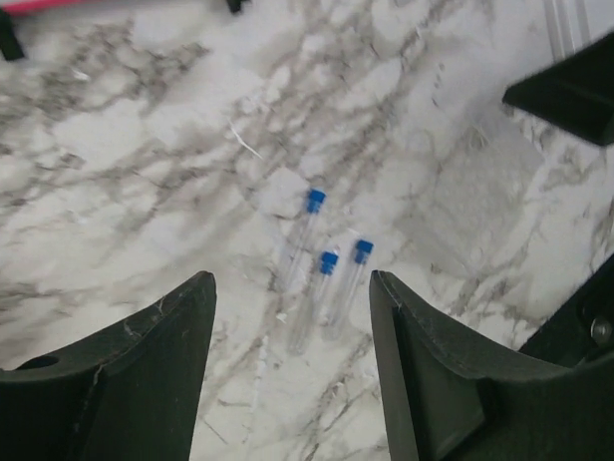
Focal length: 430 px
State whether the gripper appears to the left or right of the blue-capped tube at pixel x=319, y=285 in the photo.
left
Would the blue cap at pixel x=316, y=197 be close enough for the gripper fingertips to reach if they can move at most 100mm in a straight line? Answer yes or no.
no
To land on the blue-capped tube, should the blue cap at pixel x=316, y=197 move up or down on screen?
down
